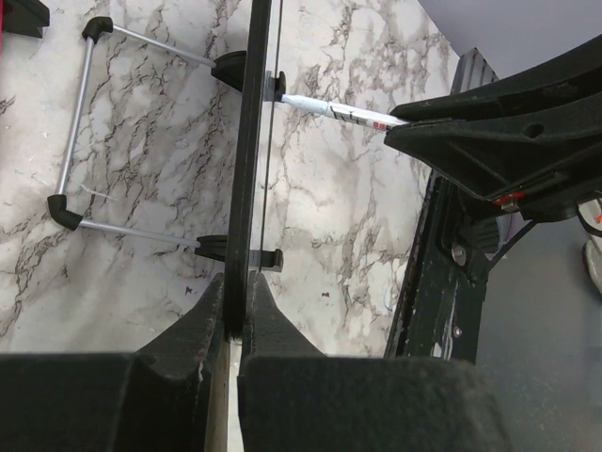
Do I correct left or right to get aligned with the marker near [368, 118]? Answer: right
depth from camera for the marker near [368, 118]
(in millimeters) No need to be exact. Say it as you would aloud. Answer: two hundred fifty-seven millimetres
